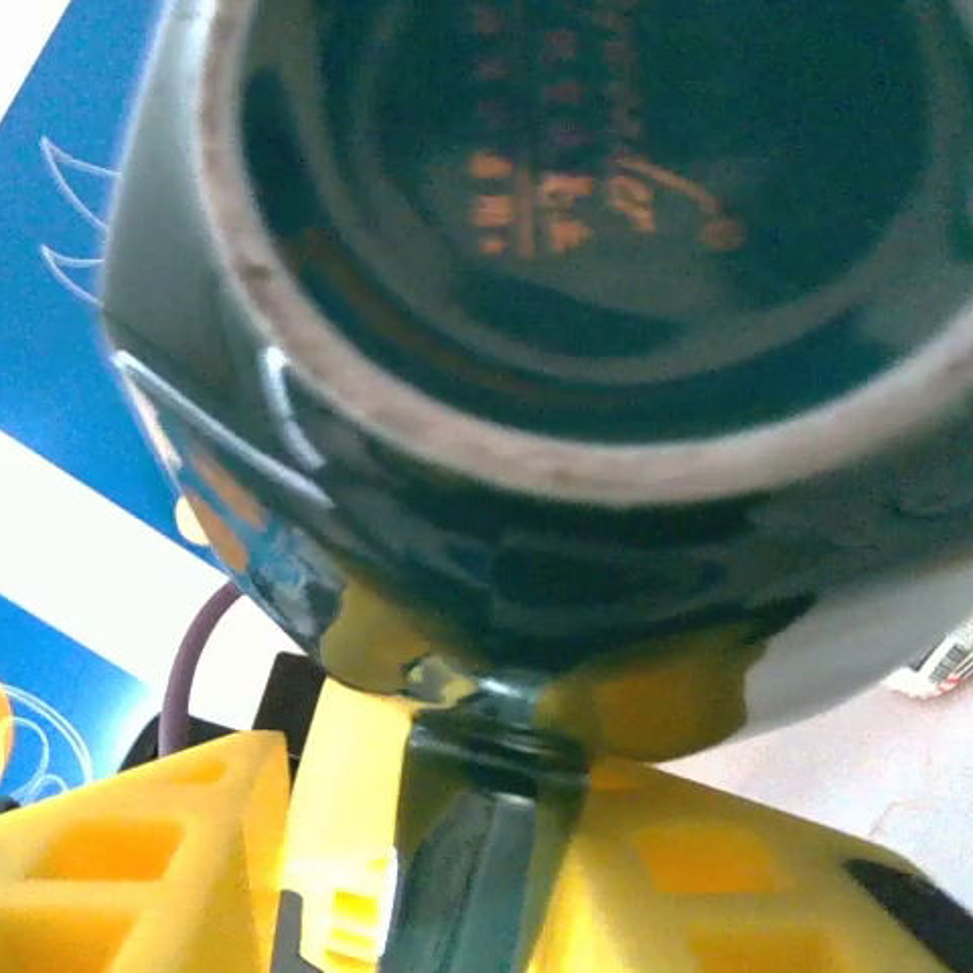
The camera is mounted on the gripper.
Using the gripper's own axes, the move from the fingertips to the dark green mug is one centimetre right, six centimetres up and one centimetre back.
